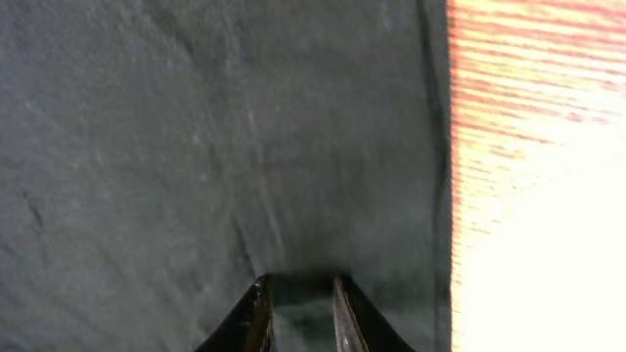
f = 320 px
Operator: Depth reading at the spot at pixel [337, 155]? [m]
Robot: 0.092
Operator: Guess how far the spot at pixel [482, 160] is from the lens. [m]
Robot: 0.084
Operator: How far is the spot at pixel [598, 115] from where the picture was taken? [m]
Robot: 0.075
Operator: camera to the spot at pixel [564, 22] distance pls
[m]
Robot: 0.070
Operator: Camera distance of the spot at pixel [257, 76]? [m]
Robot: 0.089
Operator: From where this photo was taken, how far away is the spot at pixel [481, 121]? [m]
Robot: 0.081
